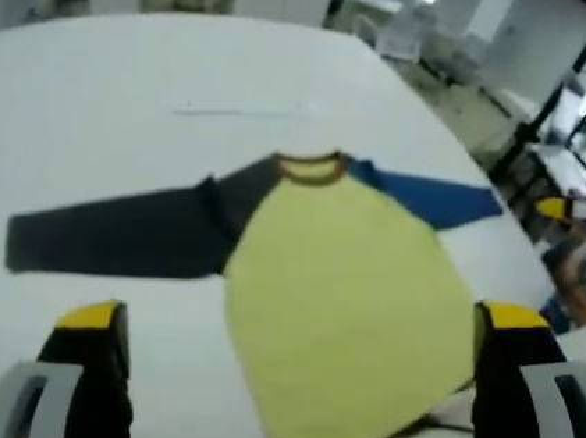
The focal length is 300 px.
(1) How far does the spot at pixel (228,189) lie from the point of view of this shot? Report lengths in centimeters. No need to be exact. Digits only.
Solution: 42
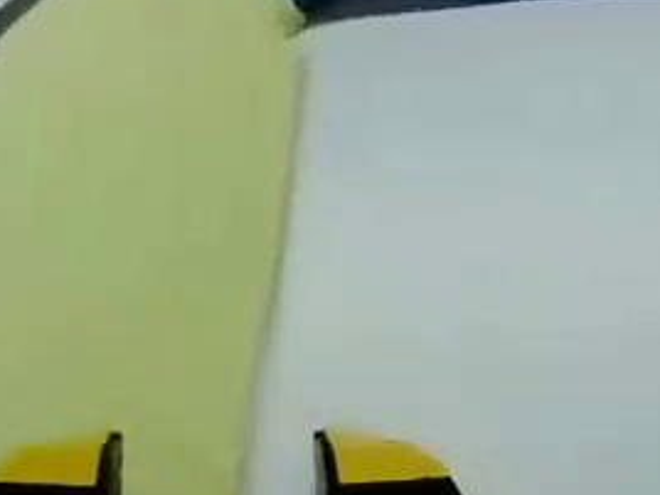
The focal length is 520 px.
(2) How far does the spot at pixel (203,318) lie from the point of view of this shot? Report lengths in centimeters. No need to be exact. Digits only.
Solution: 18
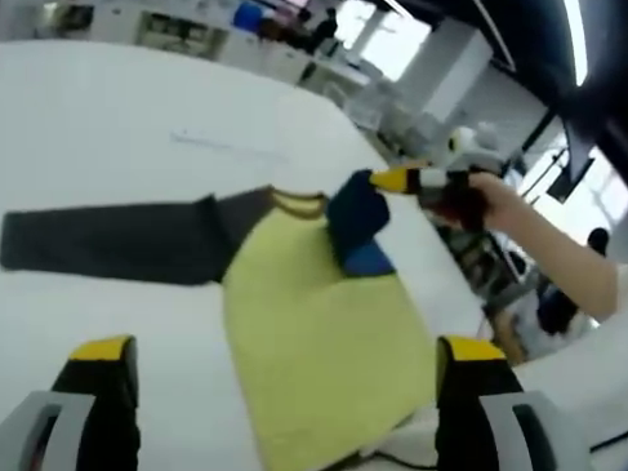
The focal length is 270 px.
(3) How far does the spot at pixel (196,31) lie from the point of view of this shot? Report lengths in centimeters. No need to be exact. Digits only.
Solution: 319
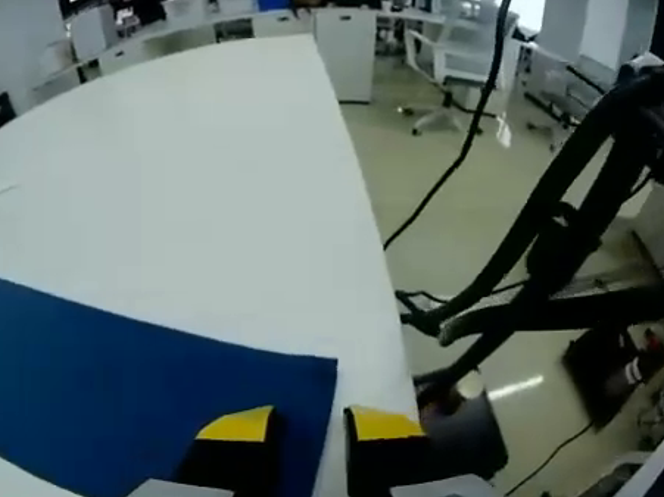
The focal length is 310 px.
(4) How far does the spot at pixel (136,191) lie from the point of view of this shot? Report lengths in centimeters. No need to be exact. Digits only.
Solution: 22
